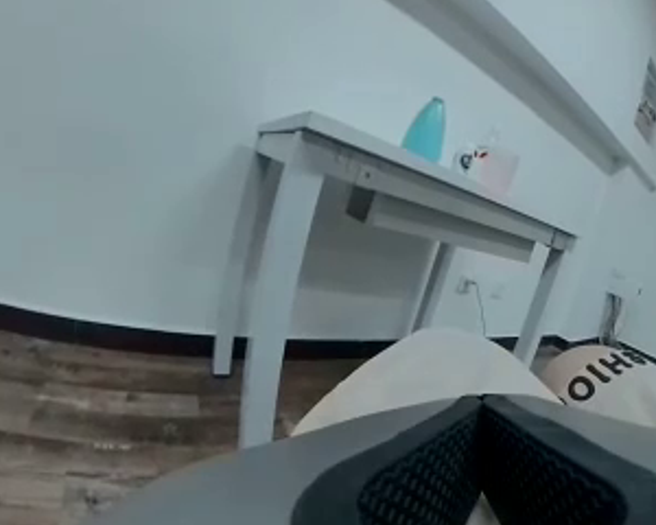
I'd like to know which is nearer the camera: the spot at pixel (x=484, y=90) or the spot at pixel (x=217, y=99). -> the spot at pixel (x=217, y=99)
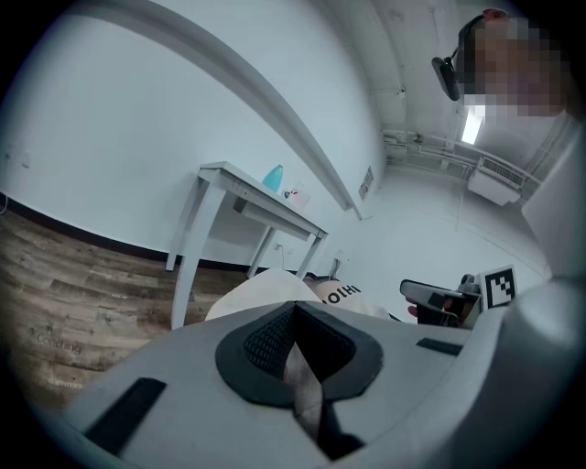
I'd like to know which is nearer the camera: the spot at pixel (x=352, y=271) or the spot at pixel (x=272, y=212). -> the spot at pixel (x=272, y=212)
